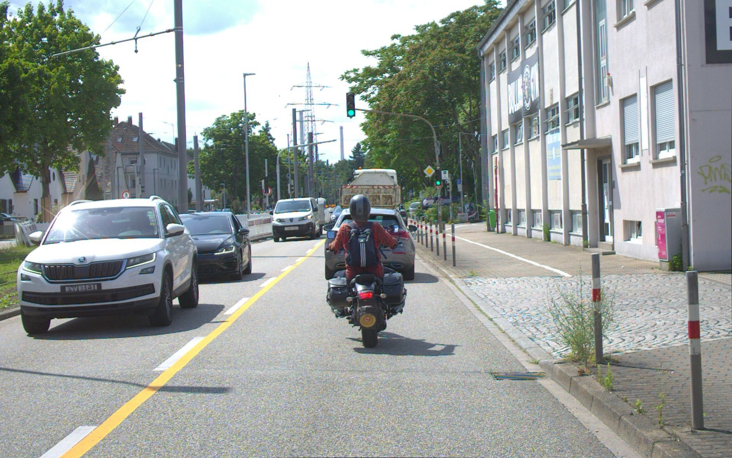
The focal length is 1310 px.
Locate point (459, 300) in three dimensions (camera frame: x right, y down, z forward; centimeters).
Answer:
(151, 119, 2062)

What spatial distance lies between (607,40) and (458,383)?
22861mm

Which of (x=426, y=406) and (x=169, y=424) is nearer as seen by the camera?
(x=169, y=424)

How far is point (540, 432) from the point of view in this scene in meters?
9.02

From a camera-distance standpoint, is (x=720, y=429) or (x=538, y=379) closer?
(x=720, y=429)

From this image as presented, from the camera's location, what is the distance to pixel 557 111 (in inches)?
1651

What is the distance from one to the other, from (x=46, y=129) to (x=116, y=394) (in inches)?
2028

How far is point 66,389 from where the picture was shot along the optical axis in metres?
11.1

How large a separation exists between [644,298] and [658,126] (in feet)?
28.4

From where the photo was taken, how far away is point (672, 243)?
24.4 meters

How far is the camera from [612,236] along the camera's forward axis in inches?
1309

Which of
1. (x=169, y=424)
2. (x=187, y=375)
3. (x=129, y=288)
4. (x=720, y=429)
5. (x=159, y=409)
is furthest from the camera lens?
(x=129, y=288)

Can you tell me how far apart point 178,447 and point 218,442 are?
256 mm

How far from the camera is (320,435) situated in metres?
8.76

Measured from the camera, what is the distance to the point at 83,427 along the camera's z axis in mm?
9070

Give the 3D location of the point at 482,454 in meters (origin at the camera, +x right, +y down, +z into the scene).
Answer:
(0.75, 1.44, 8.20)

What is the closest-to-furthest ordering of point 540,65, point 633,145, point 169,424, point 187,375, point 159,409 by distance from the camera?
point 169,424 < point 159,409 < point 187,375 < point 633,145 < point 540,65

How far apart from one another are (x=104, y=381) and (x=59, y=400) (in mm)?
985

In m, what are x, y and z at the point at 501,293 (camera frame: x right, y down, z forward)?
(2.31, 1.14, 21.79)

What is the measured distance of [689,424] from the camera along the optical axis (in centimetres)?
838

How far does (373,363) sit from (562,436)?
4341 millimetres

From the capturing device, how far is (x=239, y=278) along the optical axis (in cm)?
2750

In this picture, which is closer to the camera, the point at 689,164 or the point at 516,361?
the point at 516,361
